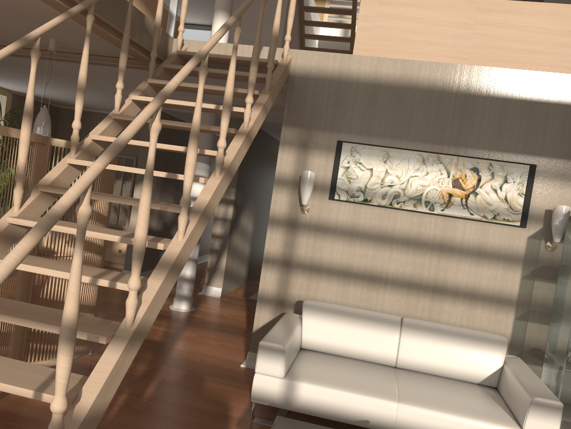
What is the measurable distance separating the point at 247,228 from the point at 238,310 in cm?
170

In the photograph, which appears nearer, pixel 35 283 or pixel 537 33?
pixel 537 33

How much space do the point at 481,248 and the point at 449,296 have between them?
0.45 metres

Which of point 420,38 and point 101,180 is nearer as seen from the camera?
point 101,180

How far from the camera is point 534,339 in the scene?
380 cm

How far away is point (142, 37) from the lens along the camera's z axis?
381 cm

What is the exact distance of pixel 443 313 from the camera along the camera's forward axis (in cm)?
393

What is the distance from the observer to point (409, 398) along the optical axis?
2983mm

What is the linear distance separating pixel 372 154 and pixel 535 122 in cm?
125

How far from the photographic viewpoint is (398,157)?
396 centimetres

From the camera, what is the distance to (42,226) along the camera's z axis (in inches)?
55.2

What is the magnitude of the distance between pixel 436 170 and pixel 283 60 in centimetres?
152

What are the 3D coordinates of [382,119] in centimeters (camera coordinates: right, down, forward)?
(78, -76, 399)

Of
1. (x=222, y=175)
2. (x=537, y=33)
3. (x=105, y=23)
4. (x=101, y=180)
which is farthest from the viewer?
(x=537, y=33)

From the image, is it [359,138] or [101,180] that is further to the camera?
[359,138]

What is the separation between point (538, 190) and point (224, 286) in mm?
4226

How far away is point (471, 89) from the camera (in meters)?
3.86

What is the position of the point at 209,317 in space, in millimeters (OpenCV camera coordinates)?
(-851, 1159, 5571)

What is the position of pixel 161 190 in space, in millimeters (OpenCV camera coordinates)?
(-1785, -343, 7147)

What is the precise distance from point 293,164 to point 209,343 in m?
1.89

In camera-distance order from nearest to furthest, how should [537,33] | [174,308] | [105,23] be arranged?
[105,23] → [537,33] → [174,308]

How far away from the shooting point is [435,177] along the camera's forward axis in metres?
3.91

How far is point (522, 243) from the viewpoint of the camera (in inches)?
150
